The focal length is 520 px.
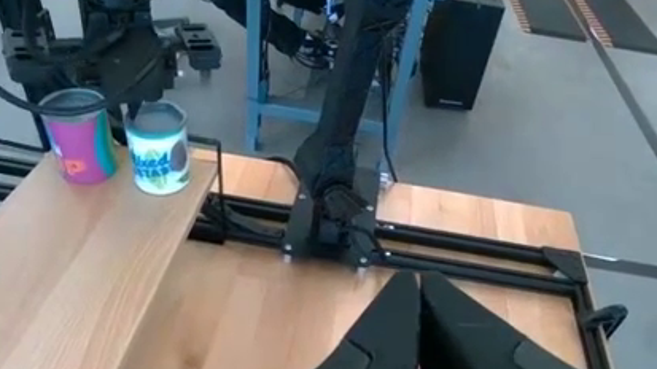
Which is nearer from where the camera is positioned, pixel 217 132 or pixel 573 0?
pixel 217 132

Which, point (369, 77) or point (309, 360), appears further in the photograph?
point (309, 360)

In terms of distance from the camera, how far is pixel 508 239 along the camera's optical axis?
80.5 cm

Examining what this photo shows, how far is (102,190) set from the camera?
59.7cm

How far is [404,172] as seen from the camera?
7.465 feet

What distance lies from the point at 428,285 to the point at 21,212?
1.885 ft

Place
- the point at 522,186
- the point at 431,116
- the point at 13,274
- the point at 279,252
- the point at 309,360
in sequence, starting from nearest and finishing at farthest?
the point at 13,274, the point at 309,360, the point at 279,252, the point at 522,186, the point at 431,116

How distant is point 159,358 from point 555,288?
545 millimetres

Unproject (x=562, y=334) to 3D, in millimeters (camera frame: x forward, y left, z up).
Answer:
(677, -320, -206)

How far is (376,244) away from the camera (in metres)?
0.74

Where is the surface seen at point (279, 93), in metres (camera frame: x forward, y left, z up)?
(2.249, 0.206, 0.387)

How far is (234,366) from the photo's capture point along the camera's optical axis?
0.61 m

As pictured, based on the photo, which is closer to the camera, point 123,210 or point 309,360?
point 123,210

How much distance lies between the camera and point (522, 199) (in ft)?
7.32

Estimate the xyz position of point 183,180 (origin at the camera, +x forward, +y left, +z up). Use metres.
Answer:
(0.612, 0.167, 0.004)

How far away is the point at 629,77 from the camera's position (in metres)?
3.27

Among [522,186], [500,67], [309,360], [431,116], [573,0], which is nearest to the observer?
[309,360]

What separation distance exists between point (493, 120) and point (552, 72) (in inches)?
31.90

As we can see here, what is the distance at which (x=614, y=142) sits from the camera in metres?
2.67

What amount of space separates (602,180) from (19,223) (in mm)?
2468

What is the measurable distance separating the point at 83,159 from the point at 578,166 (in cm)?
241.0

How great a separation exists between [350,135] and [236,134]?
1778 millimetres

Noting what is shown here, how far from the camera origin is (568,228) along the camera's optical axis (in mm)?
839
